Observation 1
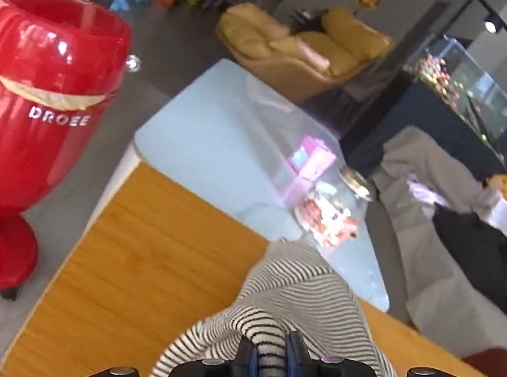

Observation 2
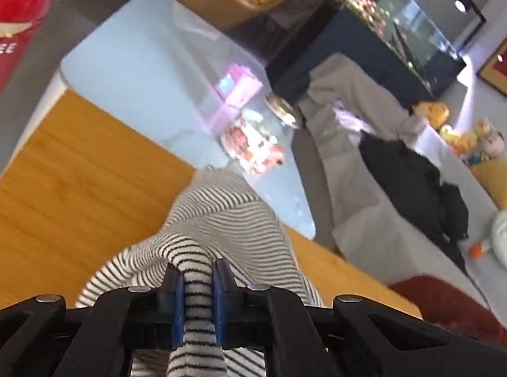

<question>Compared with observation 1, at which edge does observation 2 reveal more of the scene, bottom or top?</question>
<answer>Bottom.</answer>
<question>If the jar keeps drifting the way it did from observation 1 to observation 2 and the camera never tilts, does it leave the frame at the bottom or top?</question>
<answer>Top.</answer>
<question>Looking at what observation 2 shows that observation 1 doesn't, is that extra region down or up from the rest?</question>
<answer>Down.</answer>
